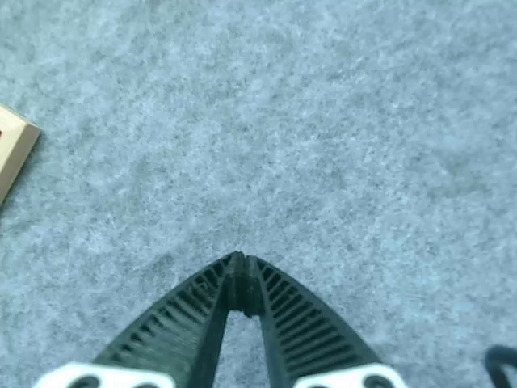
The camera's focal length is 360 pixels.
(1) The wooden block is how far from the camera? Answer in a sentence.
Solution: I'd say 15.8 cm.
